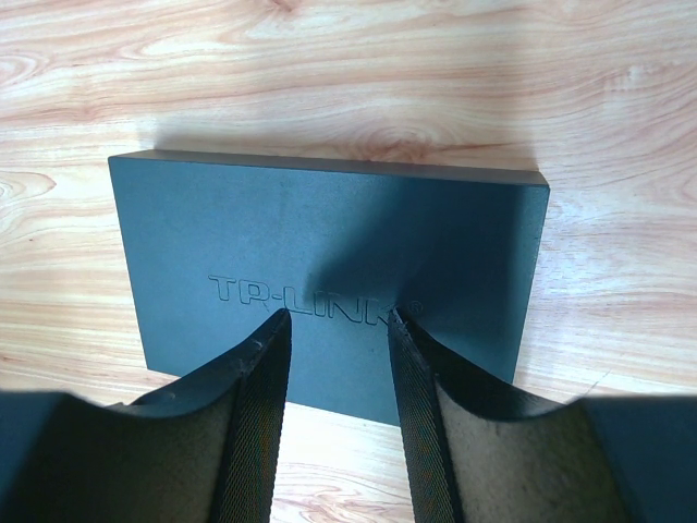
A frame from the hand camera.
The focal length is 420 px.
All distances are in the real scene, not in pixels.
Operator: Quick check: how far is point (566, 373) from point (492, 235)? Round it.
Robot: 8 cm
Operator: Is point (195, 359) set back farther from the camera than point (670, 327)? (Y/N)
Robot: Y
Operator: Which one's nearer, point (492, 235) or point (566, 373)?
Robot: point (492, 235)
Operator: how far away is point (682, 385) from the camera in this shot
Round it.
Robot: 15 cm
